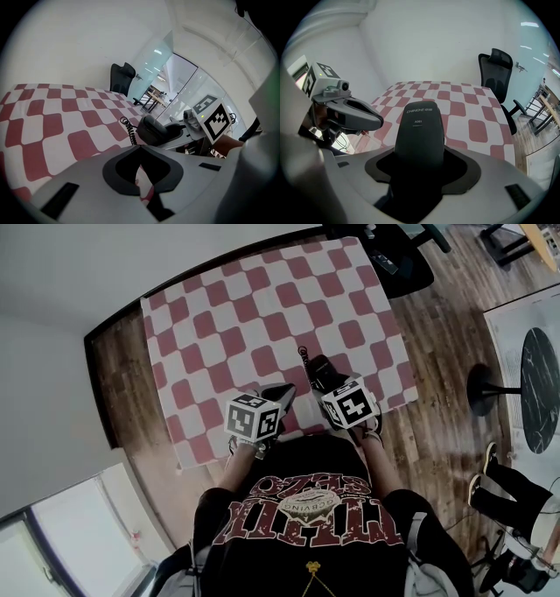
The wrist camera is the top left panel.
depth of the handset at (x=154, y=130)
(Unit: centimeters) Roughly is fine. around 14 cm
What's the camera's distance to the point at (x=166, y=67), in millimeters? around 2210 mm
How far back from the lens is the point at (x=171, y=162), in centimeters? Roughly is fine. around 5 cm
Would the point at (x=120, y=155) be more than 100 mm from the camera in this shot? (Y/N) N
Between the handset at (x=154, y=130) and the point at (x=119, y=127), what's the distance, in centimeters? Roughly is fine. around 18 cm
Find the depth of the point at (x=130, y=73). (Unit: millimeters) around 999 mm
